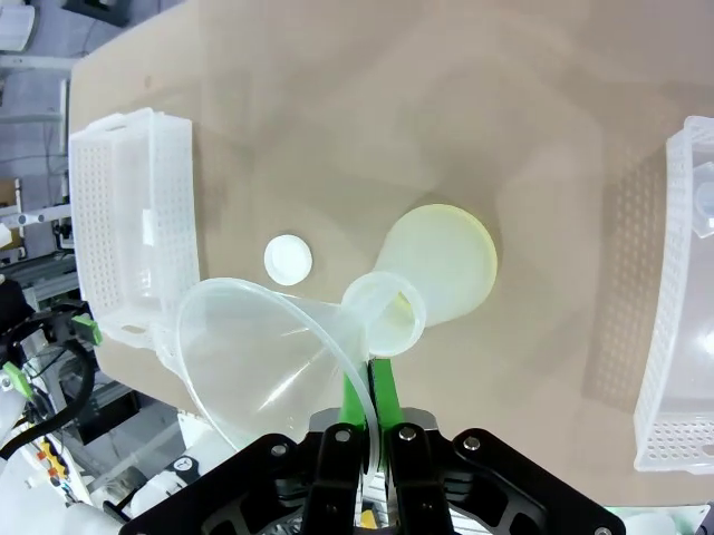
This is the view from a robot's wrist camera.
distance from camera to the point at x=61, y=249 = 176.4 cm
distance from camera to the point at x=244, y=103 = 40.7 cm
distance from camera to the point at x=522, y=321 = 35.0 cm
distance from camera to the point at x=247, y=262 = 45.4 cm
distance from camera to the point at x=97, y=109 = 51.3 cm
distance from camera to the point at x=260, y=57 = 38.7 cm
